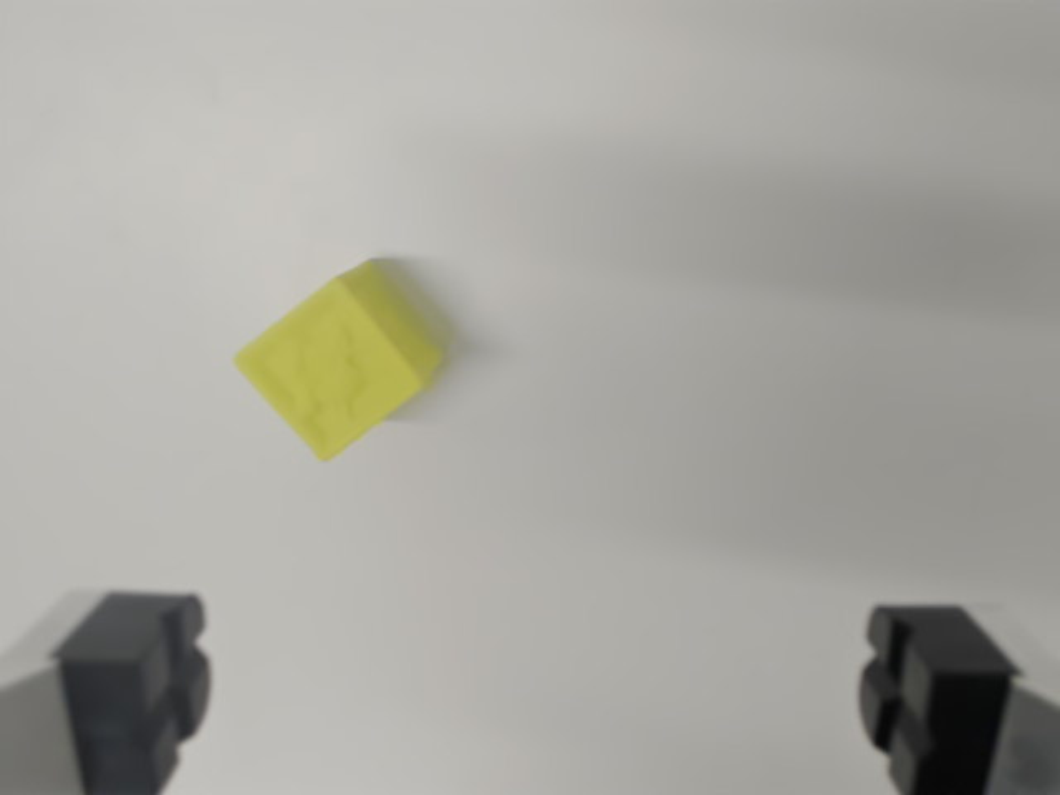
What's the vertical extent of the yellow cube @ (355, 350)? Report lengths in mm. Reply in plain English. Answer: It stands 52 mm high.
